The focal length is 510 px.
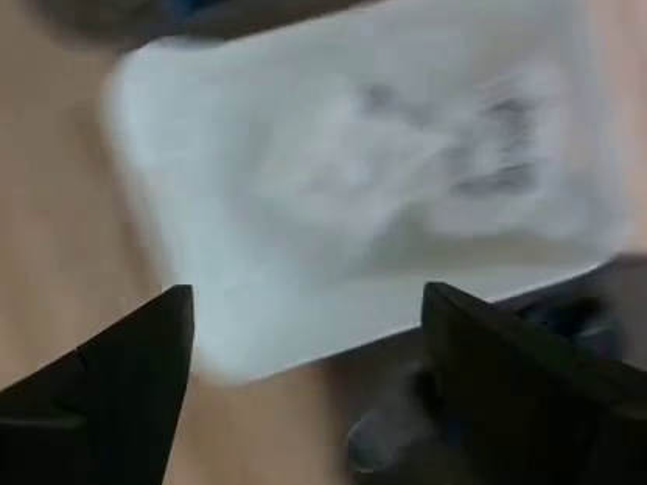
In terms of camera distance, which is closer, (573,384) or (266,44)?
(573,384)

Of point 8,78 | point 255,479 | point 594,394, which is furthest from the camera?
point 255,479

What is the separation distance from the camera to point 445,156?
0.823ft

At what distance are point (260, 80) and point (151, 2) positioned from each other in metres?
0.07

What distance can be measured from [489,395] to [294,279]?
0.20 meters

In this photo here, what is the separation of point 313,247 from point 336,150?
0.201 ft

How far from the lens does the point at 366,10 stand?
222 millimetres

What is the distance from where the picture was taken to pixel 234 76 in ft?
0.82

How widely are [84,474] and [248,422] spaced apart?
25.2 centimetres

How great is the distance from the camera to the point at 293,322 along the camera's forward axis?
0.807 feet

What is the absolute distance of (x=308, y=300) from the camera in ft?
0.91

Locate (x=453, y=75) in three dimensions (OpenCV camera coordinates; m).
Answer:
(0.060, -0.079, 0.243)

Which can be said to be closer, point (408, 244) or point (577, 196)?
point (577, 196)

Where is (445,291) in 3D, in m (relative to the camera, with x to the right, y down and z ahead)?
(0.024, 0.010, 0.104)

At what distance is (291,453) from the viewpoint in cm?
30.1

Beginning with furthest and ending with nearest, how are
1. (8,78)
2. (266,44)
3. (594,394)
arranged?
(8,78) > (266,44) > (594,394)

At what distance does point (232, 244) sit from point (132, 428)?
20.7 centimetres

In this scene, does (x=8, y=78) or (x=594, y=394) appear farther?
(x=8, y=78)

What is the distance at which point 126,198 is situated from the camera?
0.26m

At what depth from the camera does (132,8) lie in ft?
0.83

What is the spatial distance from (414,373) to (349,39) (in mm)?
193

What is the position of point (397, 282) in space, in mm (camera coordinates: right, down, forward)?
(37, 20, 269)

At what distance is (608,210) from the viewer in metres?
0.23
